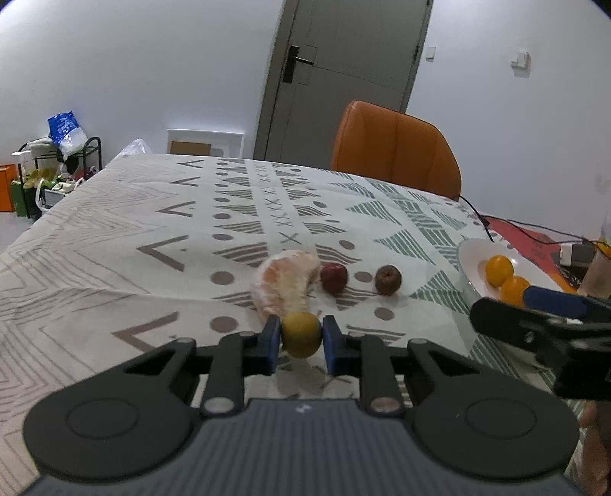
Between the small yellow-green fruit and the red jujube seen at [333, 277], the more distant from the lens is the red jujube.
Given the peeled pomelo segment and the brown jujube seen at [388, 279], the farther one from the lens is the brown jujube.
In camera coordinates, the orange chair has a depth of 32 inches.
